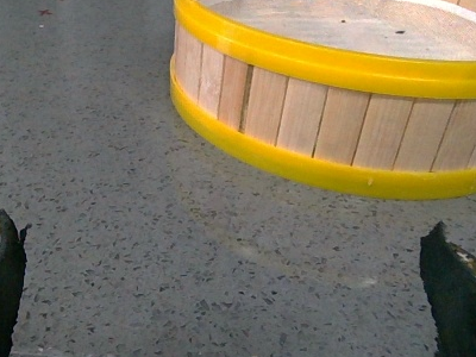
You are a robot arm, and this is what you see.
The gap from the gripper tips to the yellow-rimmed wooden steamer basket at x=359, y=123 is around 5.1 inches.
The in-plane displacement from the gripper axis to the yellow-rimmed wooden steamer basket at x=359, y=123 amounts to 2.8 inches right and 0.9 inches down.
